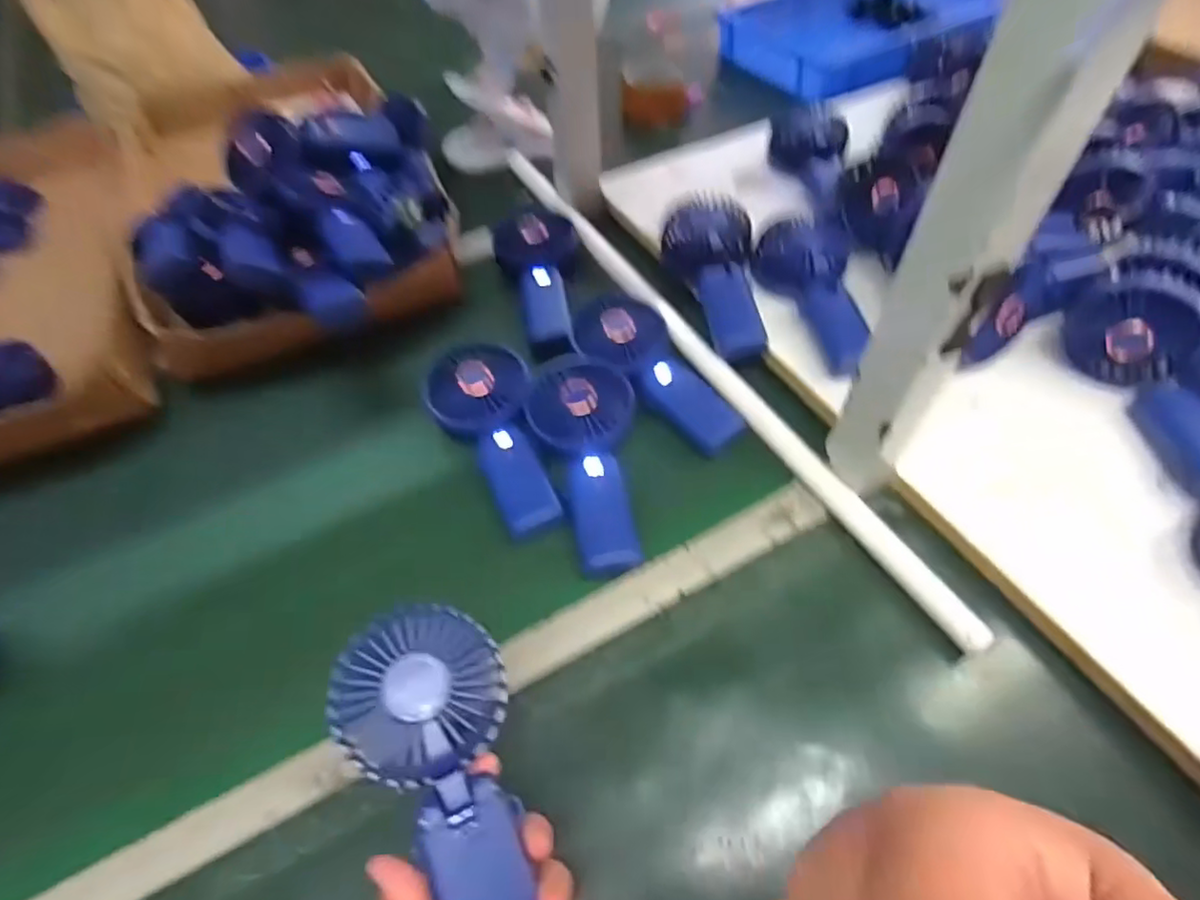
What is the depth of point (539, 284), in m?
0.619
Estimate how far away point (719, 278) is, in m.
0.572
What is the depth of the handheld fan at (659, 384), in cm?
55.7
